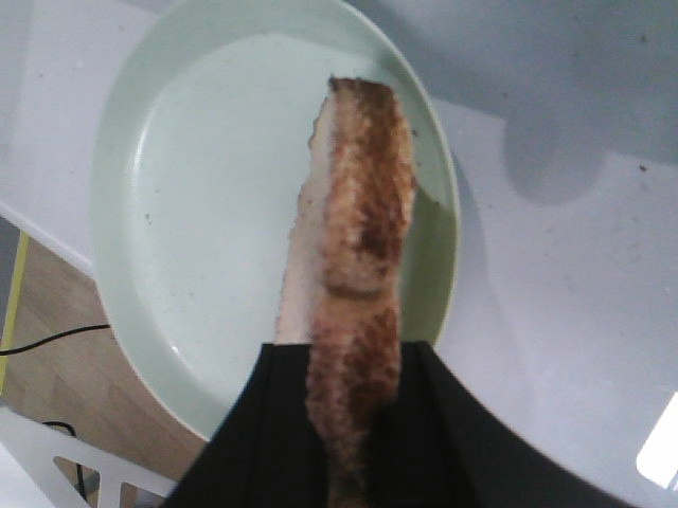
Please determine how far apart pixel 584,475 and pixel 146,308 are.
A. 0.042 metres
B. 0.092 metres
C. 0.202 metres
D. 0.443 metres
C
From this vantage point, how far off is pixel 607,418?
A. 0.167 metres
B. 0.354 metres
A
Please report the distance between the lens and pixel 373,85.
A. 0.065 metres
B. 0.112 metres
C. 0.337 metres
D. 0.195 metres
B
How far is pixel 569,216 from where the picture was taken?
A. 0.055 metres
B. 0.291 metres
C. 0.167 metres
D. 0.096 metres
C
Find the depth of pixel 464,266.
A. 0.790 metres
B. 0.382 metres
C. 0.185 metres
C
